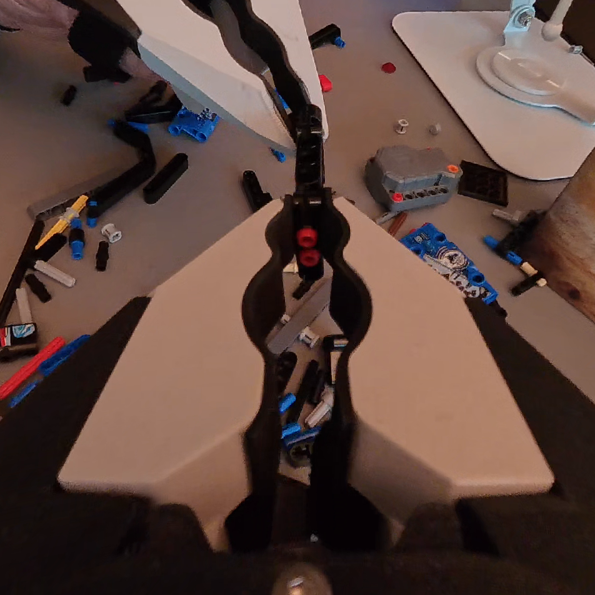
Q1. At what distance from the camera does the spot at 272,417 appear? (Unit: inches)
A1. 3.0 in

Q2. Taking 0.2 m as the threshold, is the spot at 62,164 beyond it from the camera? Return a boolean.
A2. true

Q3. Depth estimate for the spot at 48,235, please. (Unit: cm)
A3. 25.4 cm

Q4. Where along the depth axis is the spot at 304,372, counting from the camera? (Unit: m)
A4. 0.236 m

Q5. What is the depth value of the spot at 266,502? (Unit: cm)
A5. 20.1 cm

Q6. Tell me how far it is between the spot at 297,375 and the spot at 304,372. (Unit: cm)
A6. 0.4 cm

